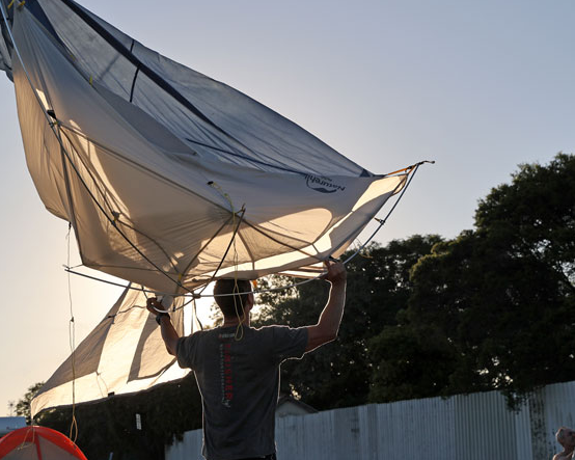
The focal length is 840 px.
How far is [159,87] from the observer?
6.09 metres

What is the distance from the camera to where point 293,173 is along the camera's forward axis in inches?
212

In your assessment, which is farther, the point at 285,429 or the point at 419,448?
the point at 285,429

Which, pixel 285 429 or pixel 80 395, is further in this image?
pixel 285 429

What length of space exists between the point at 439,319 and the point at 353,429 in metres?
8.00

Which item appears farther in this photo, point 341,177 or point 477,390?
point 477,390

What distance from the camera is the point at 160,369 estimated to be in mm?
6337

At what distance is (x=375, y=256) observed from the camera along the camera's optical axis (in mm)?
43257

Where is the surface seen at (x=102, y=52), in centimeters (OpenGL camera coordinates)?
(-132, 127, -595)

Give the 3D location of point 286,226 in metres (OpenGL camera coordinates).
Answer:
(0.00, 0.02, -4.98)

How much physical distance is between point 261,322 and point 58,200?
36760mm

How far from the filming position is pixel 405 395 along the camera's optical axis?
30.4 meters

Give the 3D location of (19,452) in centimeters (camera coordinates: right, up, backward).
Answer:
(-563, -466, -1732)

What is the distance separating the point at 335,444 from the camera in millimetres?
30534

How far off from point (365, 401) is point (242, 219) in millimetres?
35649

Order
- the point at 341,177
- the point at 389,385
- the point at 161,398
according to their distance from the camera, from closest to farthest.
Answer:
the point at 341,177
the point at 389,385
the point at 161,398

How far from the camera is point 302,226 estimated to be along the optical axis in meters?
5.03

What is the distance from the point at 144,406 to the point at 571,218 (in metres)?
31.4

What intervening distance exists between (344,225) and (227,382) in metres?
1.50

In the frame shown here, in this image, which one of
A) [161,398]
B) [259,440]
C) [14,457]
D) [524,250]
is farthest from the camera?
[161,398]

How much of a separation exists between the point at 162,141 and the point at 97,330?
2044 millimetres

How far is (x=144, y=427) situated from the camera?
46501mm

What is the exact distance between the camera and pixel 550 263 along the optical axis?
20.9 metres
